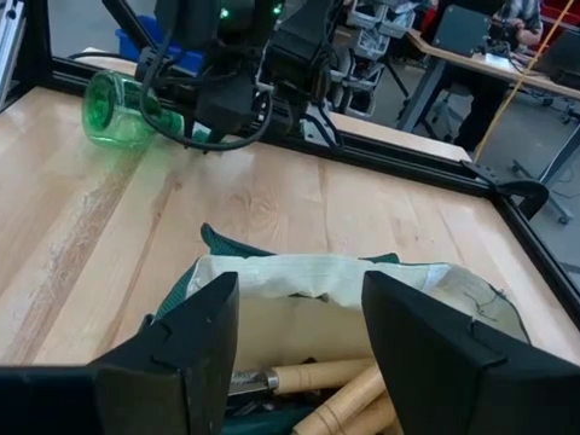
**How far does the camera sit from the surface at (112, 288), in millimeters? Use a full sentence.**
The z-distance from the camera to the surface at (112, 288) is 322 millimeters.

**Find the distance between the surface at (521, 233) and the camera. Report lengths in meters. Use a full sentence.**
The camera sees the surface at (521, 233) at a depth of 0.594 meters.

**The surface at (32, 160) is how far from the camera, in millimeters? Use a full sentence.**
From the viewpoint of this photo, the surface at (32, 160) is 412 millimeters away.

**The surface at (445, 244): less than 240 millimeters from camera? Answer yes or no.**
No

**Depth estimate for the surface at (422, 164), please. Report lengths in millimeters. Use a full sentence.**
In this image, the depth of the surface at (422, 164) is roughly 666 millimeters.

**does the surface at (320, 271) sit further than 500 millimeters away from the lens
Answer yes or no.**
No

